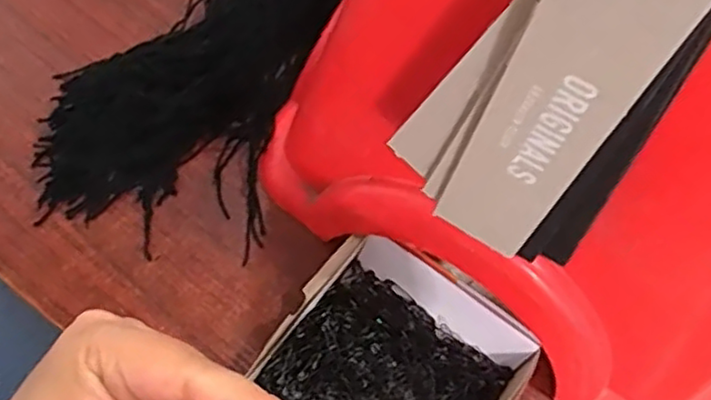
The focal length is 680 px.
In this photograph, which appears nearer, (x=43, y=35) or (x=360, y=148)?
(x=360, y=148)

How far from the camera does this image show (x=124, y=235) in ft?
1.122

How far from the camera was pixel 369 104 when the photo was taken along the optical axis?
0.945 feet

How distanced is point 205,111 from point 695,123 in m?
0.244

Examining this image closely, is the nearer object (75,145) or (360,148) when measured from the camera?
(360,148)

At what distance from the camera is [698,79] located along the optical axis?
7.59 inches

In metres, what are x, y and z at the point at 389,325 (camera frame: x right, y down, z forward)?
(0.016, 0.062, 0.331)

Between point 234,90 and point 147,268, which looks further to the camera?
point 234,90

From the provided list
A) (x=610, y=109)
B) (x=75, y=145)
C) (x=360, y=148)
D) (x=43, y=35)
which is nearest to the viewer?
(x=610, y=109)

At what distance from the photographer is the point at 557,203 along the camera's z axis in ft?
0.704

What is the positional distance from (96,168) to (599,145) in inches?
10.15

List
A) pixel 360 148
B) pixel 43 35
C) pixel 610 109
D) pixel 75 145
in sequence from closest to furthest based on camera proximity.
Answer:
pixel 610 109 → pixel 360 148 → pixel 75 145 → pixel 43 35

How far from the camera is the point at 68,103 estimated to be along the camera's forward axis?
1.182 feet

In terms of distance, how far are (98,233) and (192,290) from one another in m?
0.059

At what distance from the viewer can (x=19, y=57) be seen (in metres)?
0.385

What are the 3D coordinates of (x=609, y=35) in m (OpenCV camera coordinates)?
(0.057, -0.037, 0.167)

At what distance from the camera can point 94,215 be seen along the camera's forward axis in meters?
0.345

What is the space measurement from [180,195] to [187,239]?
0.087ft

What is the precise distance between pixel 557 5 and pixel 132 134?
248mm

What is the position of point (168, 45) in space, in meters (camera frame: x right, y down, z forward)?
(-0.102, -0.082, 0.366)

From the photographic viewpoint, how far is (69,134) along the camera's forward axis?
354 mm

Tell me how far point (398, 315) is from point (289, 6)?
178 mm

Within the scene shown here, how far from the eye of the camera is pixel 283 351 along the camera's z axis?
1.018 ft
